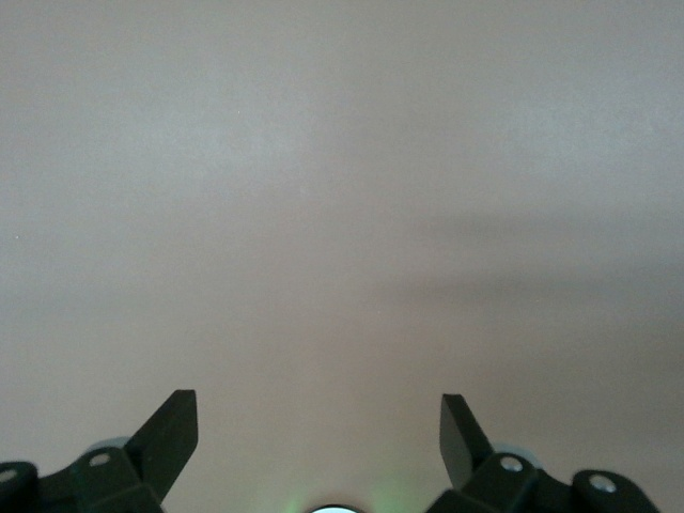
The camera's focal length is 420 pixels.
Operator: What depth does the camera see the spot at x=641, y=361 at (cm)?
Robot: About 62.3 cm
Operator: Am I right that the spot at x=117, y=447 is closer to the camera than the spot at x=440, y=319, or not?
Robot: Yes
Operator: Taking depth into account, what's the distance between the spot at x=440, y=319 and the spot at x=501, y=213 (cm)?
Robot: About 17.7 cm
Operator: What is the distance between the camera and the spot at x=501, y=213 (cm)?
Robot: About 58.8 cm
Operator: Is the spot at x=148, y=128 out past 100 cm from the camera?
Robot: No
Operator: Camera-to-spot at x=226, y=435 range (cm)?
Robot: About 66.5 cm
